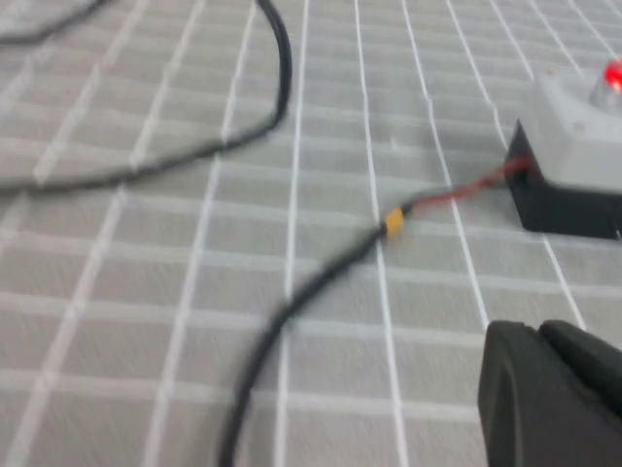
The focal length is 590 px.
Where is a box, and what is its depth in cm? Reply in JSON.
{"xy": [569, 131], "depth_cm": 30.0}
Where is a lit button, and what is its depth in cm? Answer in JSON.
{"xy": [613, 76], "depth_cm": 30.8}
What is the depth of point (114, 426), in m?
0.234
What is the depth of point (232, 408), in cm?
23.7
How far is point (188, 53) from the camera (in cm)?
47.0
